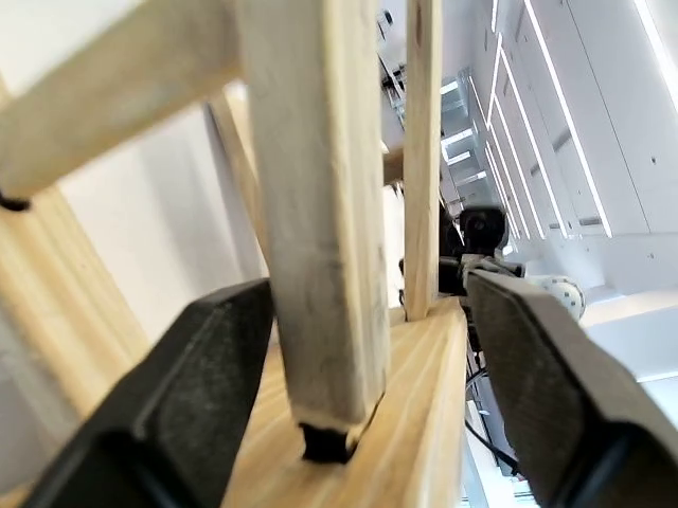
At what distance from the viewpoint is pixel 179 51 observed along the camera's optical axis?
2.97 inches

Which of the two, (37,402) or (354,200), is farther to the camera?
(37,402)

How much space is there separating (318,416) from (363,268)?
0.038 m

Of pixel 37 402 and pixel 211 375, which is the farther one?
pixel 37 402

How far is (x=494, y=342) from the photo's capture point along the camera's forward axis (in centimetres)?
8.1

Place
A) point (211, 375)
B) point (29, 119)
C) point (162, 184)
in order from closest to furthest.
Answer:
point (211, 375) → point (29, 119) → point (162, 184)

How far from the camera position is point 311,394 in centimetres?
7.6

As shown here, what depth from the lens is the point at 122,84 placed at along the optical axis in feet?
0.267

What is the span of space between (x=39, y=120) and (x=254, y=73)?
0.242 feet

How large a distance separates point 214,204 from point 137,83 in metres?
0.176

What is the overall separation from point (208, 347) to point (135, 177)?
0.591ft

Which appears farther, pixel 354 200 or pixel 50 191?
pixel 50 191

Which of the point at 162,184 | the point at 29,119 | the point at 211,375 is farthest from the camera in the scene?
the point at 162,184

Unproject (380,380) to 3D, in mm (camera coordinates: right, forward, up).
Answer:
(6, 84, -29)

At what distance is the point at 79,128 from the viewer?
88 millimetres

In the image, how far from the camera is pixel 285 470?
0.255ft

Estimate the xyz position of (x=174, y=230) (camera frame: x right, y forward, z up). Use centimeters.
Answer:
(-12.0, 20.8, 2.6)

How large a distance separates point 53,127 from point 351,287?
0.097 m

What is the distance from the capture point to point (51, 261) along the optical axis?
0.118m

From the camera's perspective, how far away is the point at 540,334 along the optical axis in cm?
6.1

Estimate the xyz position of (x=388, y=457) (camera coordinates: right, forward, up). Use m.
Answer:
(0.007, 0.075, -0.044)

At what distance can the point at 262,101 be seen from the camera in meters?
0.066

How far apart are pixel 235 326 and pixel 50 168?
0.270 ft
